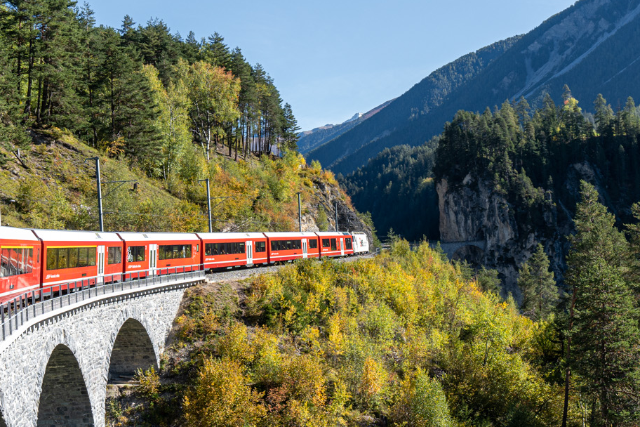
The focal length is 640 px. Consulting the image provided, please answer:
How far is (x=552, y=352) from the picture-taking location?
3226 centimetres

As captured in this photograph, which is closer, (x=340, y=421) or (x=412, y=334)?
(x=340, y=421)

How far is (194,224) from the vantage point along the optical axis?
4438 cm

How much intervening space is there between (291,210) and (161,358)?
34079 mm

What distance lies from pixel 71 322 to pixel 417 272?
102 ft

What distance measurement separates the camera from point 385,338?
3314 cm

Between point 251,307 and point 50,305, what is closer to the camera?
point 50,305

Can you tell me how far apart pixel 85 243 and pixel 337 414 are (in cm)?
1225

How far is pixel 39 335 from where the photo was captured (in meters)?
13.8

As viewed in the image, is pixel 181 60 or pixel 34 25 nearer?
pixel 34 25

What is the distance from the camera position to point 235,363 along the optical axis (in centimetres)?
2610

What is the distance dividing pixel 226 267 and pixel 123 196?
22.8 ft

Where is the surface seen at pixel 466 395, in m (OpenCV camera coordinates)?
(7.35, 9.18, 30.93)

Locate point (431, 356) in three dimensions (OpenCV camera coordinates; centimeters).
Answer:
(608, 781, 3374)

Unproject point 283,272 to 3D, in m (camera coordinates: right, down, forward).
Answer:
(-1.86, 3.15, 32.84)

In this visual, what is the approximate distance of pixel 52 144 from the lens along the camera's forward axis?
41.9m

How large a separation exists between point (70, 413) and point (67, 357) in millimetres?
2815

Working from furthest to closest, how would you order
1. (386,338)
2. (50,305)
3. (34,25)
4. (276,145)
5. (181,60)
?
1. (276,145)
2. (181,60)
3. (34,25)
4. (386,338)
5. (50,305)

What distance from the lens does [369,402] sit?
1102 inches

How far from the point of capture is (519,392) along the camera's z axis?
3049 cm

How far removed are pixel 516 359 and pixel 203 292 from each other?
16.2m

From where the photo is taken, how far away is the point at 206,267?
32.1m

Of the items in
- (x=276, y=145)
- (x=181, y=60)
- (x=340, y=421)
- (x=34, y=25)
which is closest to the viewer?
(x=340, y=421)
